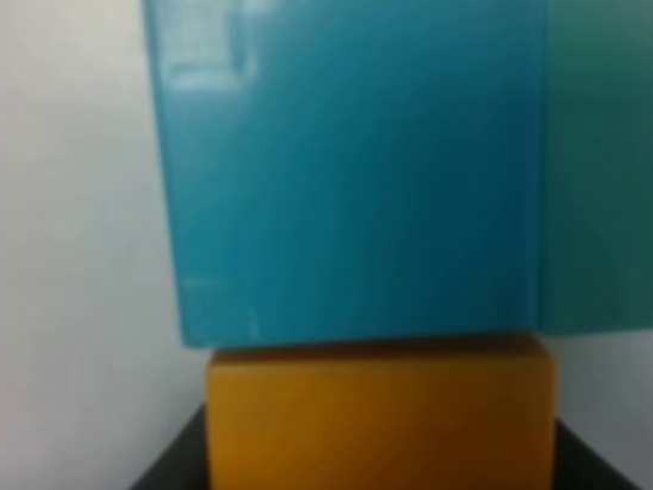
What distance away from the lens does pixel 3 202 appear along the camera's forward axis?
118mm

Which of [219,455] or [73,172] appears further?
[73,172]

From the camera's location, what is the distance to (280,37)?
0.08 metres

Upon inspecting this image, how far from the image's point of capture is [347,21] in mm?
81

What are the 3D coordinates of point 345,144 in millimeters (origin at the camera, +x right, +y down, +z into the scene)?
(2, -12, 84)

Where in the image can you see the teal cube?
(628, 141)

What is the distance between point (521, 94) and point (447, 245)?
1.9 cm

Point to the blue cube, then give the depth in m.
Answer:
(352, 154), 0.084 m

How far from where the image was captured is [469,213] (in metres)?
0.09

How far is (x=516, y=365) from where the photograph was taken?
0.09 meters

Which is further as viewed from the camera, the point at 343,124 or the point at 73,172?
the point at 73,172

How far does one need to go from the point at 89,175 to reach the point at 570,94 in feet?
0.24

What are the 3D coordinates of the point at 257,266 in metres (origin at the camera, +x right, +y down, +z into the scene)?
(-0.008, 0.002, 0.085)

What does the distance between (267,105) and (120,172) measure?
44 mm

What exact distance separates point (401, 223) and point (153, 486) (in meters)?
0.05

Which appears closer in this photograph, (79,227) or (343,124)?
(343,124)

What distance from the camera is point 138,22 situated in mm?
114

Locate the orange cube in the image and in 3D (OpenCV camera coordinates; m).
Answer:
(382, 435), at (0.007, 0.024, 0.090)

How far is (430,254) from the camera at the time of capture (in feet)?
0.28

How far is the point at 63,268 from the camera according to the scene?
12.1 cm
